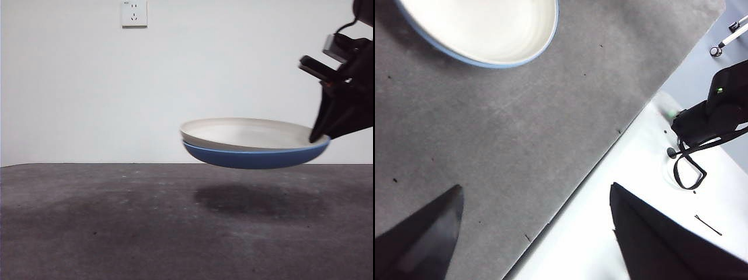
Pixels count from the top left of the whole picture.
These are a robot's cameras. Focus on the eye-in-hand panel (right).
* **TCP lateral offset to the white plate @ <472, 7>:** left by 9.4 cm
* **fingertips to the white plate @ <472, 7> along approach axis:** 36.1 cm
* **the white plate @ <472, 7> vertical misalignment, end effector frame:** up by 6.7 cm
